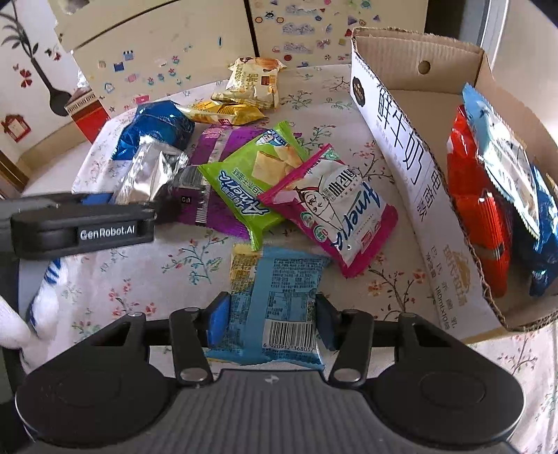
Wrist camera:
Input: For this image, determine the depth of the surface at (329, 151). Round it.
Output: 18cm
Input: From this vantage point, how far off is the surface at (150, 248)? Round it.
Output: 20cm
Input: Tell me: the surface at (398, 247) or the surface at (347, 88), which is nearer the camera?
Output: The surface at (398, 247)
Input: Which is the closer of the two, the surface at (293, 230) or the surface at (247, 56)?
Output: The surface at (293, 230)
